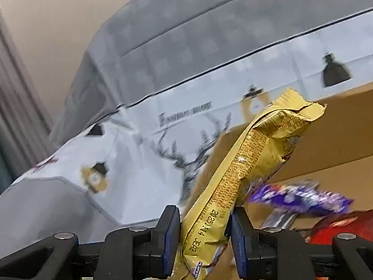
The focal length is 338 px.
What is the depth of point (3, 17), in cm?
108.5
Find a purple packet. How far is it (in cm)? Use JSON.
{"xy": [297, 195], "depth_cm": 38.4}
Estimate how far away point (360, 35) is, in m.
0.601
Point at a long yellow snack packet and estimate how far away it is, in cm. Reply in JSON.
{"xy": [244, 166], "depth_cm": 11.8}
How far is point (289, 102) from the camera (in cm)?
11.4
